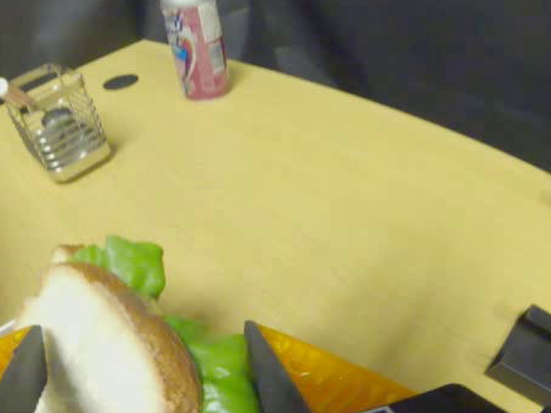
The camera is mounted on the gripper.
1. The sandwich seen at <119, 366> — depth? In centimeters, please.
That's 10.3 cm.
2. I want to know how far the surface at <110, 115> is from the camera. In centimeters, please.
Estimated at 42.9 cm.
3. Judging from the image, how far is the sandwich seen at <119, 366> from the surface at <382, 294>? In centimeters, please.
~18.1 cm
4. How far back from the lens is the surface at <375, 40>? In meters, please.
It's about 0.721 m away.
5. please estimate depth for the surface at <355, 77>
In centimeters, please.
81.9 cm.
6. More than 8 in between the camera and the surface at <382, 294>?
Yes
